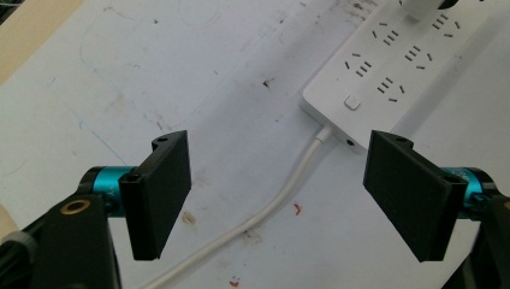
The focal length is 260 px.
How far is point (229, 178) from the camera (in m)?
0.275
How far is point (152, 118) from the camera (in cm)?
29.2
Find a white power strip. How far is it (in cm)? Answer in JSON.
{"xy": [372, 81], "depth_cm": 24.7}
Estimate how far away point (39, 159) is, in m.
0.297
